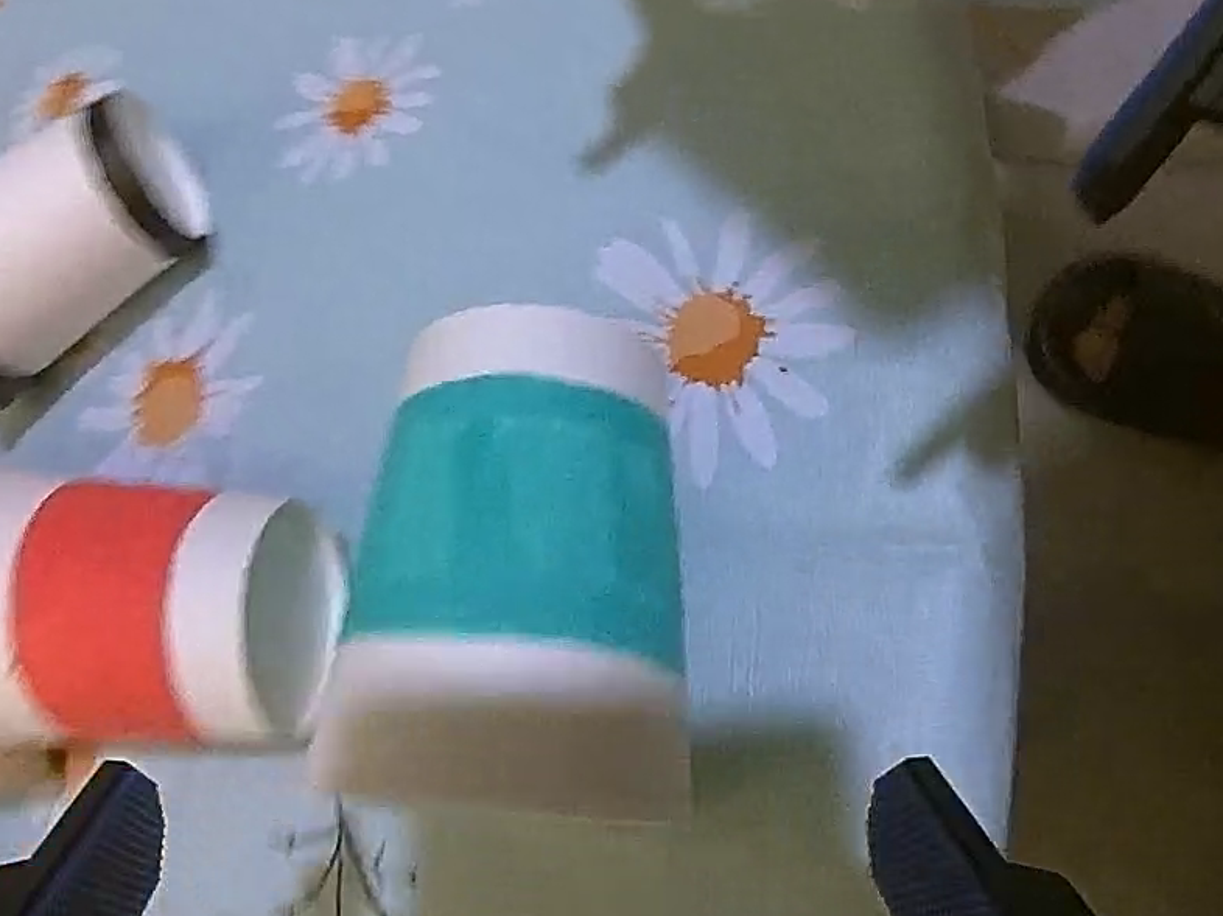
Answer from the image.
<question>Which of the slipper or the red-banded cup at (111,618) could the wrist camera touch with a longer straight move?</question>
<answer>the slipper</answer>
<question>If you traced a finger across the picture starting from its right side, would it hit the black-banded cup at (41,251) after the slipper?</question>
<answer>yes</answer>
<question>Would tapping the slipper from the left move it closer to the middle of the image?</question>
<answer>no</answer>
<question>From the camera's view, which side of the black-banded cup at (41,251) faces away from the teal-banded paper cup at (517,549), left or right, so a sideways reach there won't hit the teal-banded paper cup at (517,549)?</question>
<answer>left</answer>
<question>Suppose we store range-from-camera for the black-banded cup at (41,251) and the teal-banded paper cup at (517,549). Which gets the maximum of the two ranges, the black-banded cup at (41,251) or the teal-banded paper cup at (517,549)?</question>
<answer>the black-banded cup</answer>
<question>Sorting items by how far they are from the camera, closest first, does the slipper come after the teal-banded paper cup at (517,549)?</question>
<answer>yes</answer>
